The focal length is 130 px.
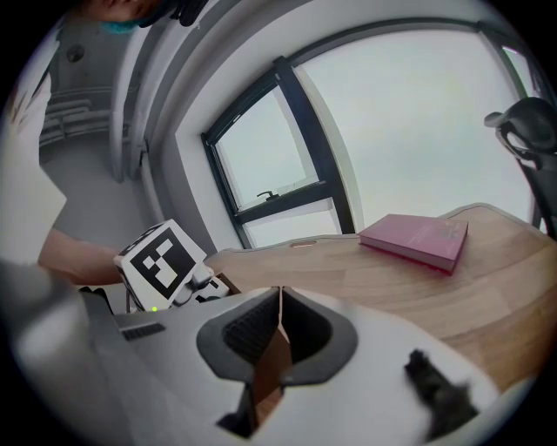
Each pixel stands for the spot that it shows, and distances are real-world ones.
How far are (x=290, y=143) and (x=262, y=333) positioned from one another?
3.017ft

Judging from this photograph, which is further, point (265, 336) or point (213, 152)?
point (213, 152)

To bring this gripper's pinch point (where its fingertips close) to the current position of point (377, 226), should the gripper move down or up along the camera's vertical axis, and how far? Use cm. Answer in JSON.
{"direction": "up", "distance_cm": 4.4}

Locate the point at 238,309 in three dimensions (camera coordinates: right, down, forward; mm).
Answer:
(-25, 51, 68)

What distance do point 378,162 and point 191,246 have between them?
86.0cm

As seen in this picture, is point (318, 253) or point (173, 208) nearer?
point (318, 253)

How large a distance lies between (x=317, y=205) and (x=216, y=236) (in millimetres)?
826

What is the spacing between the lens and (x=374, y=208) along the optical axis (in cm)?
68.2

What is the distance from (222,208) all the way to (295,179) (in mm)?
696

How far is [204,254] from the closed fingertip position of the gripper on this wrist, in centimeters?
9.7

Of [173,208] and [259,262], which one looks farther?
[173,208]

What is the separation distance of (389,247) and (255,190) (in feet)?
3.22

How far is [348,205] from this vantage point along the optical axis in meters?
0.66

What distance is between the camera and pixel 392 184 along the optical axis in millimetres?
583

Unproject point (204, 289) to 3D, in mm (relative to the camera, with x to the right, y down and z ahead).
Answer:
(-104, 91, 153)

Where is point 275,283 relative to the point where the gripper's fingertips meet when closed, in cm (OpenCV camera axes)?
(-0.6, 10.4, 21.4)

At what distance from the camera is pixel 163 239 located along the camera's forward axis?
0.335ft

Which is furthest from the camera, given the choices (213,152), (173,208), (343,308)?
(173,208)

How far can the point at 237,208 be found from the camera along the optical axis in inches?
46.38

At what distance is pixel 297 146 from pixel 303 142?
4.8 centimetres

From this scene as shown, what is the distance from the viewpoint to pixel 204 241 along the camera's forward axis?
109.3 cm

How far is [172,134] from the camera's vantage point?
83.2 cm

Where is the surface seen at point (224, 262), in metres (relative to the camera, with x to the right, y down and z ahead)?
(-0.294, 0.208, 0.639)

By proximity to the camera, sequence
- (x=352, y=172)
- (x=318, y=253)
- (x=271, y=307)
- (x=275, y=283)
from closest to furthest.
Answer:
(x=271, y=307) < (x=275, y=283) < (x=318, y=253) < (x=352, y=172)

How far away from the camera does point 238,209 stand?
118.0 cm

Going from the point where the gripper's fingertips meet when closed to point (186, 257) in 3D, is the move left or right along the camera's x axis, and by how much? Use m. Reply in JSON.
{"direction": "left", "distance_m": 0.095}

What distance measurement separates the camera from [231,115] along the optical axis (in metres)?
0.83
